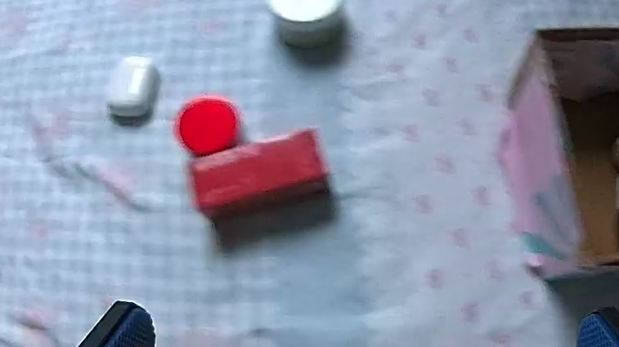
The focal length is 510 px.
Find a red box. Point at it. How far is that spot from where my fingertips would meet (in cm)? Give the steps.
Where the fingertips would meet: pixel (368, 298), depth ≈ 13.1 cm
Red box: pixel (265, 172), depth ≈ 36.8 cm
Forward = object depth − fingertip depth = 36.8 − 13.1 = 23.7 cm
Right of the fingertips ≈ -7.6 cm
Down from the fingertips ≈ -3.1 cm
Total distance = √(forward² + right² + down²) = √(23.7² + (-7.6)² + (-3.1)²) = 25.1 cm
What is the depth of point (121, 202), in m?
0.392
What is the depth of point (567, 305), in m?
0.370
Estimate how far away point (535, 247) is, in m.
0.382
